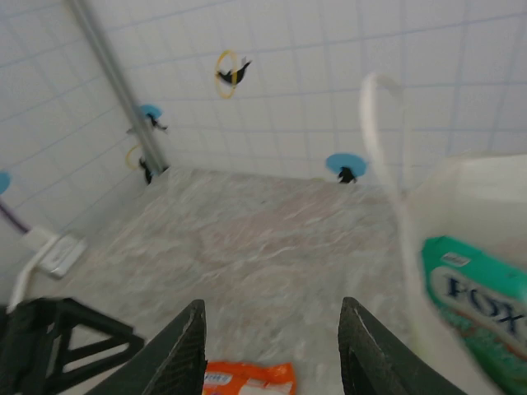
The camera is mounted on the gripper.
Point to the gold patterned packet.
Not visible
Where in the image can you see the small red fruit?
No small red fruit in view
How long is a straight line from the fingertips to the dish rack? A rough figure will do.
Not in the image
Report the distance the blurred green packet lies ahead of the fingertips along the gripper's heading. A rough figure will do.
0.10 meters
